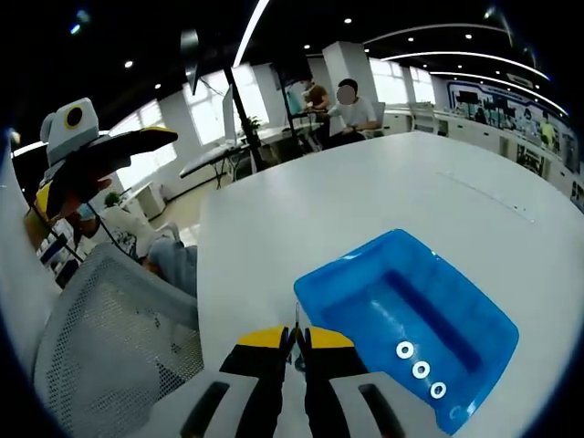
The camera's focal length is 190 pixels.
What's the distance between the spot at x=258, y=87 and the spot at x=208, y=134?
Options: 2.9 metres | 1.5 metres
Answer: 1.5 metres
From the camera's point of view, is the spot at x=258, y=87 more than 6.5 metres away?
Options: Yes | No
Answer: No
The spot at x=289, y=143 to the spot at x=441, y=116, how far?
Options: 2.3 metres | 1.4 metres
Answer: 2.3 metres
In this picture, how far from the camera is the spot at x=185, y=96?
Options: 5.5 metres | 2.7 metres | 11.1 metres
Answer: 2.7 metres
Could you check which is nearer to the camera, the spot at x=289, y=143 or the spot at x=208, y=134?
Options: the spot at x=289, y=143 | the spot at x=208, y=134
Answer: the spot at x=289, y=143
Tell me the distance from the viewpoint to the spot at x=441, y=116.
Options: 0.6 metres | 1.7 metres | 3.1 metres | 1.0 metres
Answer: 1.7 metres
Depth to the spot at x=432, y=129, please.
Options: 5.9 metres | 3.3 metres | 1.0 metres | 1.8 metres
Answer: 1.8 metres
